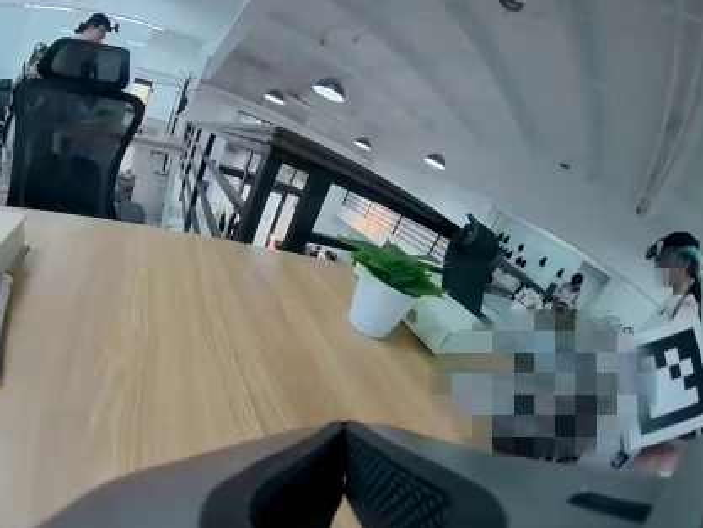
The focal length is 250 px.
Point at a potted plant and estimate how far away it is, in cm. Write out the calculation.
Location: (395, 279)
Edges: (355, 289), (433, 283)
Span in pixels = √((433 - 355)² + (289 - 283)²) = 78 px
Physical span ≈ 12.1 cm
Depth = focal length · physical span / span in pixels = 250 · 12.1 / 78 = 38.8 cm
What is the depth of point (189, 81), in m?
3.083
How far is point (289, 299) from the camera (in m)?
0.407
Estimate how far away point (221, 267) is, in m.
0.399
